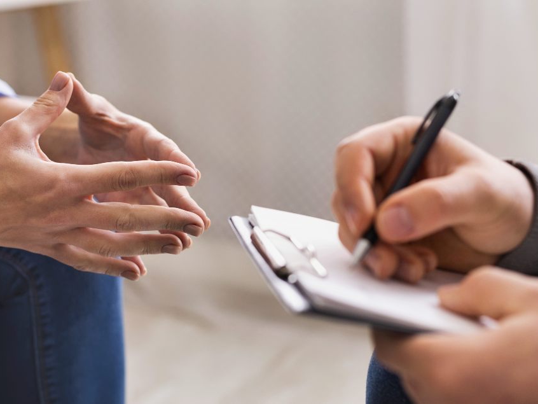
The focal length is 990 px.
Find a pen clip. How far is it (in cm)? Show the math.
Pixel: (434, 112)
Edges: (413, 144), (455, 90)
Apparent span = √((455 - 413)² + (144 - 90)²) = 68 px
Real span ≈ 4.5 cm
Distance from the camera = focal length · real span / apparent span = 990 · 4.5 / 68 = 65.5 cm
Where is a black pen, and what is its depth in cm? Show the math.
Pixel: (413, 160)
Edges: (355, 263), (454, 90)
Apparent span = √((454 - 355)² + (263 - 90)²) = 199 px
Real span ≈ 12.7 cm
Distance from the camera = focal length · real span / apparent span = 990 · 12.7 / 199 = 63.2 cm
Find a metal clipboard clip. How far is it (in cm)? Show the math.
Pixel: (279, 257)
Edges: (251, 236), (327, 273)
Apparent span = √((327 - 251)² + (273 - 236)²) = 85 px
Real span ≈ 5.3 cm
Distance from the camera = focal length · real span / apparent span = 990 · 5.3 / 85 = 61.7 cm
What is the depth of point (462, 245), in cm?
65.6
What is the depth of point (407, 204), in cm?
58.1
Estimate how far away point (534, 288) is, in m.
0.538
